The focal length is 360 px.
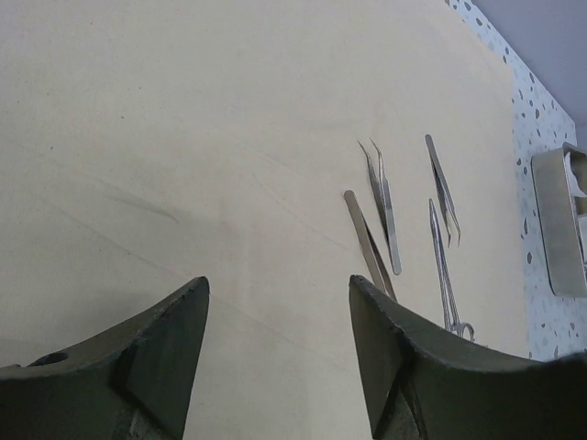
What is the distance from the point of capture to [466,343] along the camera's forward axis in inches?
3.21

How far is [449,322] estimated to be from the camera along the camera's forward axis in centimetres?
34.4

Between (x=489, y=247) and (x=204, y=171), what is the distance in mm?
356

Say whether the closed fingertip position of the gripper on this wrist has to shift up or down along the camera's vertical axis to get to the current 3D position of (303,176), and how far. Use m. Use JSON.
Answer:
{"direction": "up", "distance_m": 0.058}

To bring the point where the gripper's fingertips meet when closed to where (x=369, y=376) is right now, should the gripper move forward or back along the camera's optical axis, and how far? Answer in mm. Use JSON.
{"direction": "back", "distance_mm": 34}

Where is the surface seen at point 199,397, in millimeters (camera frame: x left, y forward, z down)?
(53, 189, 93)

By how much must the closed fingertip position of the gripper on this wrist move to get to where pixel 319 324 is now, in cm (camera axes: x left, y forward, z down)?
(-2.2, 9.8, 4.6)

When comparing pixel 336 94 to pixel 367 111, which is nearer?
pixel 336 94

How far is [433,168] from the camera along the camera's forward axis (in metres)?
0.368

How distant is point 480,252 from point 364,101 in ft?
0.736

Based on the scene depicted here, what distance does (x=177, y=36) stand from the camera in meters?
0.212

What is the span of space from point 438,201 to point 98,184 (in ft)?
1.011

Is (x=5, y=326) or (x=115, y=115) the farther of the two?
(x=115, y=115)

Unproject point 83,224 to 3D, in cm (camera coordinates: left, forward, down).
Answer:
(10.2, 16.8, 0.1)

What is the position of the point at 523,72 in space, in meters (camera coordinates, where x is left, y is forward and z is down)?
(-0.376, 0.594, -0.252)

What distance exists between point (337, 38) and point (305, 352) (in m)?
0.254

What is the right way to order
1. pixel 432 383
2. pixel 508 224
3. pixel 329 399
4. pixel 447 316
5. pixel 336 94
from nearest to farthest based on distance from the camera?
pixel 432 383
pixel 329 399
pixel 336 94
pixel 447 316
pixel 508 224

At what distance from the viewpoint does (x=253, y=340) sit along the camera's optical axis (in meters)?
0.214

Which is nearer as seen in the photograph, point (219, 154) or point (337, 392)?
point (219, 154)

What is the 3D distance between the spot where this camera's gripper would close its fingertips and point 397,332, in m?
0.069

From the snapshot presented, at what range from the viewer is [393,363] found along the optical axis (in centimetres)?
8.8

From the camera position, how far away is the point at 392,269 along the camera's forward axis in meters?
0.304

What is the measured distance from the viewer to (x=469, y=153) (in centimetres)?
42.3

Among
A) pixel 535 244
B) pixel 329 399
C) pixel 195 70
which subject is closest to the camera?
pixel 195 70

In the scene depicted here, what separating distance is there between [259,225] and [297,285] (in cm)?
4.9

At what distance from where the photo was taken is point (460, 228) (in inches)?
15.15

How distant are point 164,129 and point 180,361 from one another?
137mm
